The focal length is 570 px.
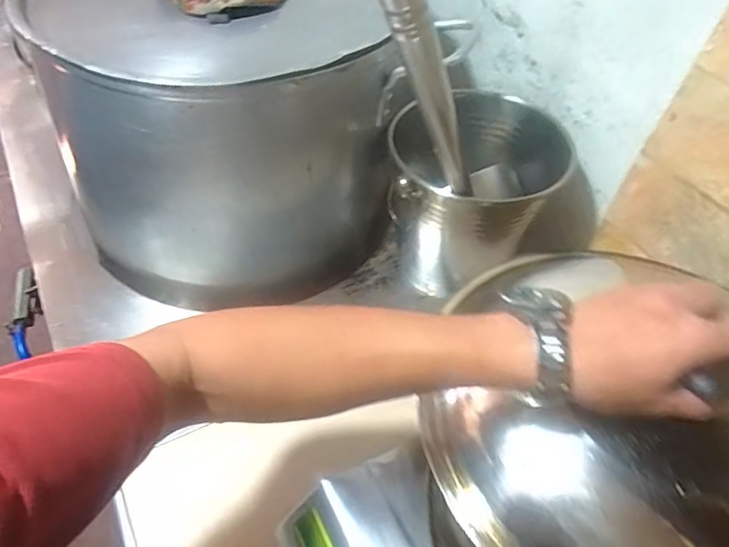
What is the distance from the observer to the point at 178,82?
48.0cm

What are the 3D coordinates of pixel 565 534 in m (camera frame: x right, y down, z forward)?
(0.139, 0.185, 0.449)

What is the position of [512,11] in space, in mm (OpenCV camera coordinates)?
(185, -339, 747)

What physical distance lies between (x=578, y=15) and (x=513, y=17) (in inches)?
3.99

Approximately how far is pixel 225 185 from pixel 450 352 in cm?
37.4

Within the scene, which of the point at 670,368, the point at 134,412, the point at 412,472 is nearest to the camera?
the point at 134,412

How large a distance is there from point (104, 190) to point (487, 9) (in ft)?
1.844

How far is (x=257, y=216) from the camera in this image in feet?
2.253

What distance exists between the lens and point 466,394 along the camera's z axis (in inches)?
21.42

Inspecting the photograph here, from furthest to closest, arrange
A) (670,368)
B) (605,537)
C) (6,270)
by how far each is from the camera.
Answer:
(6,270), (605,537), (670,368)

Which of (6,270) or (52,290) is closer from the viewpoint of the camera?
(52,290)

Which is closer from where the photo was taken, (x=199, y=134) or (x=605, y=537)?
(x=605, y=537)

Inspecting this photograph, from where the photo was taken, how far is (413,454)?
50.5 centimetres

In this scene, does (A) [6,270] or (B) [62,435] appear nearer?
(B) [62,435]

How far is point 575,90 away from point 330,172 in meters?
0.311

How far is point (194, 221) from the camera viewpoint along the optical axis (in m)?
0.658

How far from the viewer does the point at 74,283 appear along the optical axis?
741mm

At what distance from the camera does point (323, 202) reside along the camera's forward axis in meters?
0.709

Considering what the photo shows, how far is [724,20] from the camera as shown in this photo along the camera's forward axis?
0.522 meters

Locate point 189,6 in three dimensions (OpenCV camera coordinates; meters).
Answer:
(-0.188, -0.288, 0.574)

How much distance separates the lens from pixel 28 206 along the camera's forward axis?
2.659 feet

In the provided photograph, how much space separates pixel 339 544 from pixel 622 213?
48.3cm

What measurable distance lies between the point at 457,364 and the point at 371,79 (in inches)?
13.66
